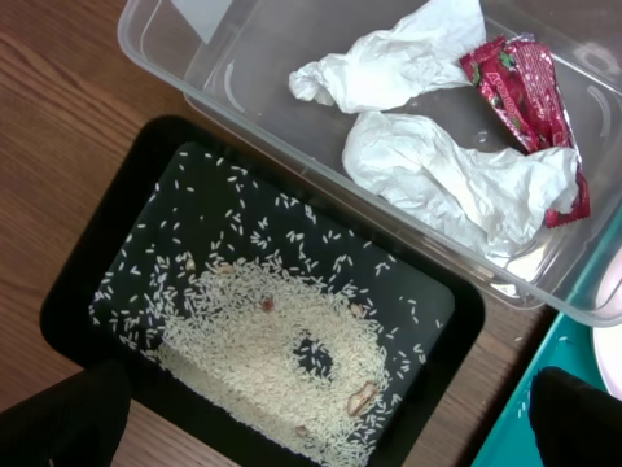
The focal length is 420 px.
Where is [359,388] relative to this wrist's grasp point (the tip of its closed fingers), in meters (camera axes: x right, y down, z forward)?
(0.033, 0.083, 0.221)

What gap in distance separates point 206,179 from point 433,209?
0.173 meters

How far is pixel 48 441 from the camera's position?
0.234 feet

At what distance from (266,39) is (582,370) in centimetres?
34.5

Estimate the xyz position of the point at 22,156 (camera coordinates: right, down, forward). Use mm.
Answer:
(-233, -62, 350)

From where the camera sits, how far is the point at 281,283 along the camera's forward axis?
0.324m

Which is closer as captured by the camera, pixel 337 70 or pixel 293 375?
pixel 337 70

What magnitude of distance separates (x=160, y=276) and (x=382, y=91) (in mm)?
217

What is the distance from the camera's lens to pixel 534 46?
27.0 centimetres

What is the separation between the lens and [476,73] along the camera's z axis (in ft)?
0.923

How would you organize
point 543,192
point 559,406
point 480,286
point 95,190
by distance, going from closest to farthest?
1. point 559,406
2. point 543,192
3. point 480,286
4. point 95,190

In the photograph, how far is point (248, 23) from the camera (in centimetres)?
32.7

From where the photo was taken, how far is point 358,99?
290mm

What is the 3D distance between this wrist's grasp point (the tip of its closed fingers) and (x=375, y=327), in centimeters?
22.8

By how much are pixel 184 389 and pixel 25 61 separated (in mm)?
294

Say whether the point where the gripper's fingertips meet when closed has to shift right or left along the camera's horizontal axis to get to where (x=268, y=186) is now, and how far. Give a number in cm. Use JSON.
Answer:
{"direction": "left", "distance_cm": 3.6}

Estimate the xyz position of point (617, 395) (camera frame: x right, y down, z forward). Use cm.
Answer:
(22.2, 11.7, 29.1)

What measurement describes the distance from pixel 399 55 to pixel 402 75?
15 millimetres

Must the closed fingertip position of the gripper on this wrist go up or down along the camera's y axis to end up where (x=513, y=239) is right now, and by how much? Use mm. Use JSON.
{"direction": "up", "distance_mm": 30}

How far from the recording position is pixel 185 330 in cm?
33.0

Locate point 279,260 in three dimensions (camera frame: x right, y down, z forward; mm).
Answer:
(-24, 20, 324)

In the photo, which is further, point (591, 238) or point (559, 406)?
point (591, 238)

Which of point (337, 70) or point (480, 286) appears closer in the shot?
point (337, 70)

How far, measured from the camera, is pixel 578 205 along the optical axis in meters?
0.274

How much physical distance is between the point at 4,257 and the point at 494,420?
1.332ft

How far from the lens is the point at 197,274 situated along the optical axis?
331 millimetres

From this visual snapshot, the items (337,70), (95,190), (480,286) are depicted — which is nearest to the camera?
(337,70)
